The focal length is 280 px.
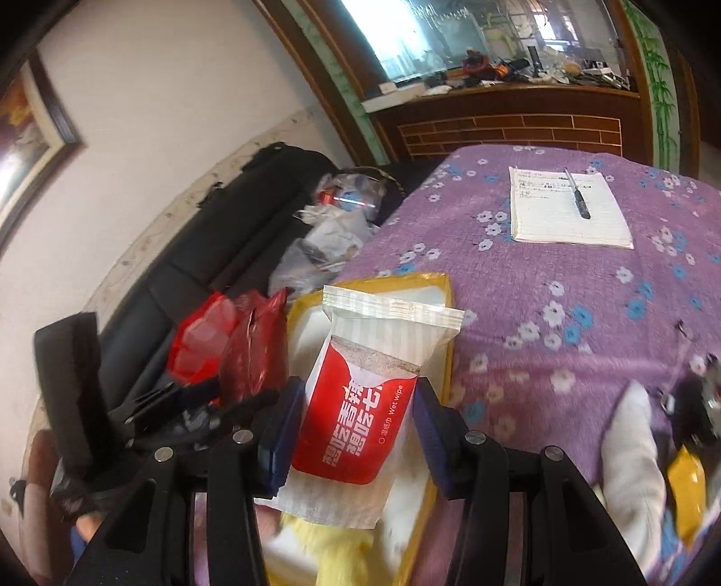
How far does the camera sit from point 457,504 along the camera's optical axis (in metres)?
0.157

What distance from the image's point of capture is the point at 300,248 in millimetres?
936

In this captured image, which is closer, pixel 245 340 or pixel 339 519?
pixel 339 519

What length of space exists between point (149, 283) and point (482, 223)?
43.84 inches

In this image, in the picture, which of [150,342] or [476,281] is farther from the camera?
[150,342]

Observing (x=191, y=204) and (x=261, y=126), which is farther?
(x=261, y=126)

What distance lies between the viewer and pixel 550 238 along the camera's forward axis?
0.880 feet

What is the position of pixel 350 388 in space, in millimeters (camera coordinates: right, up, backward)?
(-2, -36, -124)

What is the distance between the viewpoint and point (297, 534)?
6.17 inches

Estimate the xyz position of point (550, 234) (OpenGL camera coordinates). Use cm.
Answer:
(24.2, 9.5, -27.1)

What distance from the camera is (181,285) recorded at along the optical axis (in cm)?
91.7

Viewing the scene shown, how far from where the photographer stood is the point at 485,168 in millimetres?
430

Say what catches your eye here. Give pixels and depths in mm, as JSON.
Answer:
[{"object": "red-and-white wet wipe pack", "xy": [388, 325], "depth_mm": 135}, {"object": "notepad", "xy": [568, 212], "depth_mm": 275}, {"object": "red pouch", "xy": [257, 347], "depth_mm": 188}, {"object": "purple floral tablecloth", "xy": [563, 316], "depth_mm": 207}]

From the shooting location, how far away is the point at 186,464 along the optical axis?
6.6 cm

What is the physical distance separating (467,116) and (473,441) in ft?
3.803

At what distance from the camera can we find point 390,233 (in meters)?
0.402

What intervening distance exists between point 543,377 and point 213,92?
164.0 centimetres

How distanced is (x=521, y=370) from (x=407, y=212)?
0.312 m
